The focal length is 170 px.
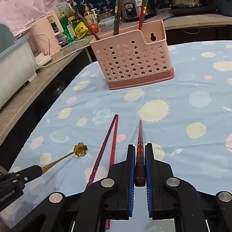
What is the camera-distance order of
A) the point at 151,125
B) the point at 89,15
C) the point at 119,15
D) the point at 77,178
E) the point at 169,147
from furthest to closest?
1. the point at 89,15
2. the point at 119,15
3. the point at 151,125
4. the point at 77,178
5. the point at 169,147

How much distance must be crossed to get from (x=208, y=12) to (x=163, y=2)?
0.498 m

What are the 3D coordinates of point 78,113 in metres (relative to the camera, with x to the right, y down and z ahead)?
(-0.100, -0.005, 0.434)

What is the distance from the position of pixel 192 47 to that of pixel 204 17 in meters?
0.401

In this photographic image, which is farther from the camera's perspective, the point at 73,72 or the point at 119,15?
the point at 73,72

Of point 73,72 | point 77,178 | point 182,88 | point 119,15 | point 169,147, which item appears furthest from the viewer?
point 73,72

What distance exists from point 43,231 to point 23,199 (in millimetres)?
322

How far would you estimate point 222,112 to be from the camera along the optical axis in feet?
0.853

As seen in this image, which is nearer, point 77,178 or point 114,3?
point 77,178

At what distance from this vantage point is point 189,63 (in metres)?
0.426

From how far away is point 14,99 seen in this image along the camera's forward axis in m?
0.553

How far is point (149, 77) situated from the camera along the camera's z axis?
1.352ft

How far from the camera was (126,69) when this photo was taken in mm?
411

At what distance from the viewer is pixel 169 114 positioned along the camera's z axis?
31.2 centimetres

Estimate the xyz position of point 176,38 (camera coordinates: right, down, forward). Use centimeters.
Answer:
(31.9, -41.6, 79.2)

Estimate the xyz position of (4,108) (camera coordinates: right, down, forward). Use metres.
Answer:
(-0.425, -0.022, 0.530)

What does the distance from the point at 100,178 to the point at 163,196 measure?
0.215 m

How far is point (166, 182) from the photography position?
7.1 centimetres

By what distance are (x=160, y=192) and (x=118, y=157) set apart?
219mm

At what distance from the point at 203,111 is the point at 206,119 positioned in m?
0.023

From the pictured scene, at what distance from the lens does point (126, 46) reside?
0.367 m

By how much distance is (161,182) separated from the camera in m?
0.074

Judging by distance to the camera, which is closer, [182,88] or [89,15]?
[182,88]
